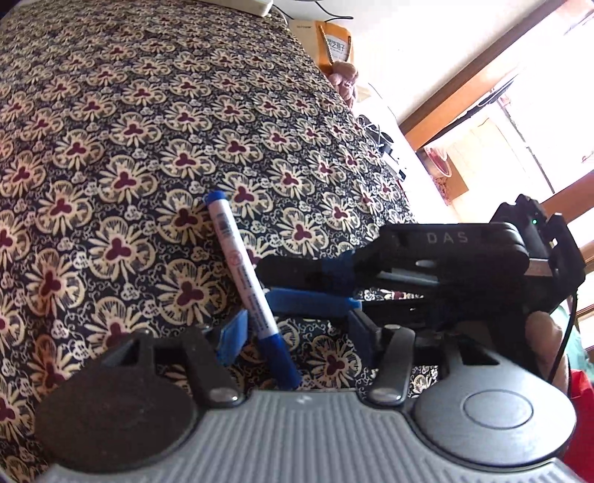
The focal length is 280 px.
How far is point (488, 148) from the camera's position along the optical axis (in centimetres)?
187.5

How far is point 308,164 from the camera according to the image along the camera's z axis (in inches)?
9.83

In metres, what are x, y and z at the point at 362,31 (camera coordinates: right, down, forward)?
(0.163, -0.626, 0.611)

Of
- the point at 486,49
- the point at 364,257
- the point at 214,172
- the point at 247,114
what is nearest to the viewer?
the point at 364,257

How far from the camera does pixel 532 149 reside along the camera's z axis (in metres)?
1.535

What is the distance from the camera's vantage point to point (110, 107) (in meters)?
0.163

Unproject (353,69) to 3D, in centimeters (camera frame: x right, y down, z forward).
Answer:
(10.4, -39.7, 52.1)

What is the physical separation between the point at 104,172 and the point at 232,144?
0.354 feet

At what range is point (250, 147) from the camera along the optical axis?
0.223 meters

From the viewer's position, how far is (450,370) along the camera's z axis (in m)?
0.065

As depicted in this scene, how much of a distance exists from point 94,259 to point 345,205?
20.8 cm

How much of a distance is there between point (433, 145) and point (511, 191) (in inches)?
38.49

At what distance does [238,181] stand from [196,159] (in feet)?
0.122

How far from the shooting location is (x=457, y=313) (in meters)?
0.159

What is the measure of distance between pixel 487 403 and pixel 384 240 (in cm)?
8.5

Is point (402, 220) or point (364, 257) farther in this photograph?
point (402, 220)

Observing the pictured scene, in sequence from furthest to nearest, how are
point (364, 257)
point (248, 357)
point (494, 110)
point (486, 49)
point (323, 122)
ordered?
point (494, 110)
point (486, 49)
point (323, 122)
point (248, 357)
point (364, 257)

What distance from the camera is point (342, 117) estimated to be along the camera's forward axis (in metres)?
0.330

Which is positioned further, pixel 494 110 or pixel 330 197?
pixel 494 110

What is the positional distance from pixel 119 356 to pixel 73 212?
4.51 inches

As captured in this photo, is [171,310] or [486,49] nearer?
[171,310]

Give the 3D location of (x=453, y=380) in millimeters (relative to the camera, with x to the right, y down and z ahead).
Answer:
(39, 36, 60)

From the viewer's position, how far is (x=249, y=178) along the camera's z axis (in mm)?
208
